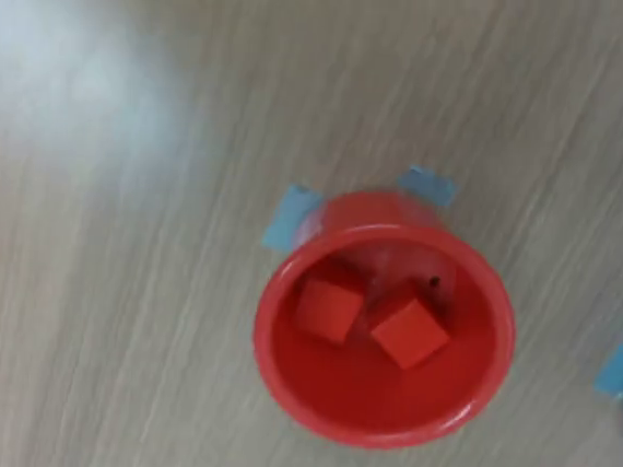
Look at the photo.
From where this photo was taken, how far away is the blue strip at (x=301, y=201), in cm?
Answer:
30.4
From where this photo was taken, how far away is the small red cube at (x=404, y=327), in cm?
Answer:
29.3
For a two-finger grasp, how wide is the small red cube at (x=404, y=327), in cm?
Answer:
2.7
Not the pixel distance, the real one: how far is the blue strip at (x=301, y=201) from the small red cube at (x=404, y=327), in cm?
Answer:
7.3
